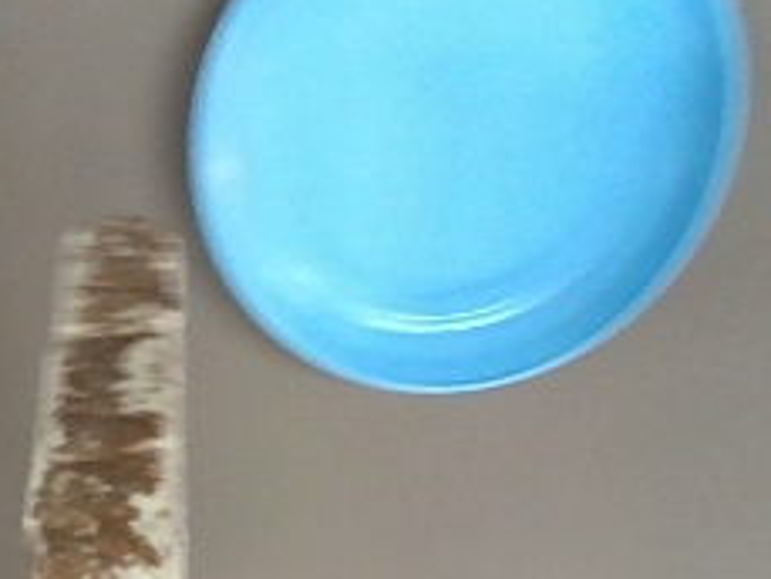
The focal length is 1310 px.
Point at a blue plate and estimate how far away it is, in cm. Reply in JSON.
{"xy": [469, 109], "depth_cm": 47.6}
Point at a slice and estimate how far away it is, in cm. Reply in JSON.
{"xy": [102, 563], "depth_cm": 14.2}
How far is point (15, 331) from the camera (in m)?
0.497
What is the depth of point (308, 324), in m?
0.495
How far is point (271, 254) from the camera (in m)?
0.483
